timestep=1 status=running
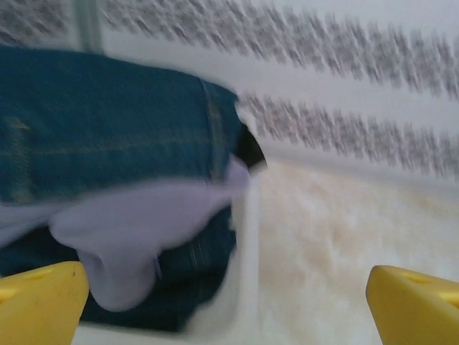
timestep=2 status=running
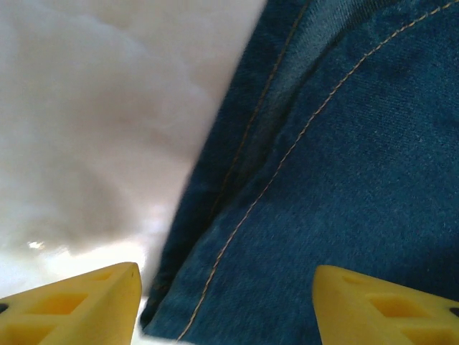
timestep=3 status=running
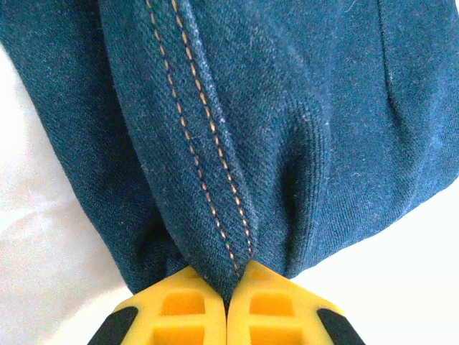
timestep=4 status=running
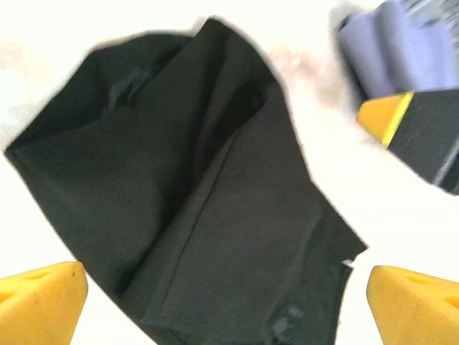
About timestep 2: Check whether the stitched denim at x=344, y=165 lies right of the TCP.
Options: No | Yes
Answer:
Yes
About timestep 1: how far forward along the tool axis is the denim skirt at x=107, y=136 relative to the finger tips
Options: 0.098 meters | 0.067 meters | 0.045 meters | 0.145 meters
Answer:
0.145 meters
